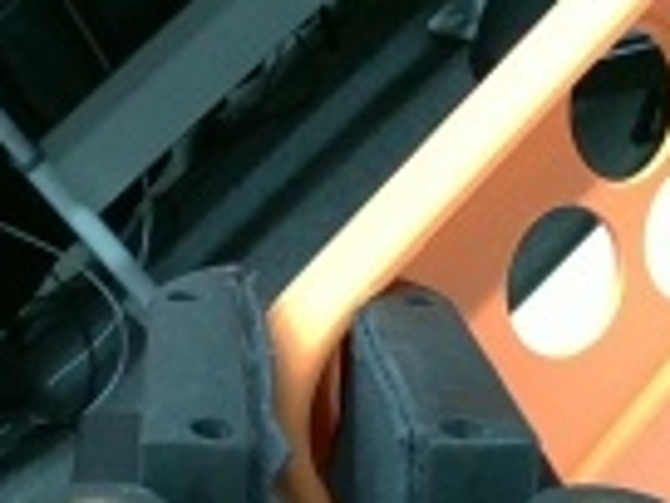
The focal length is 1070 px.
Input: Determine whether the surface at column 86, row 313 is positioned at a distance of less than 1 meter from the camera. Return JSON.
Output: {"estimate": false}
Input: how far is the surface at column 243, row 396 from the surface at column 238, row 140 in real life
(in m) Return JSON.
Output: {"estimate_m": 2.04}
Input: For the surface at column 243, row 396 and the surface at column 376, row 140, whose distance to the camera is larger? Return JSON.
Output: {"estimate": "surface at column 376, row 140"}
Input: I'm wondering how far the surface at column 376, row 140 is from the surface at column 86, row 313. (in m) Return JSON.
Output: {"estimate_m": 0.59}
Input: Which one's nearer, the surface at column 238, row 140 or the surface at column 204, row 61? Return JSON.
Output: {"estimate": "surface at column 204, row 61"}
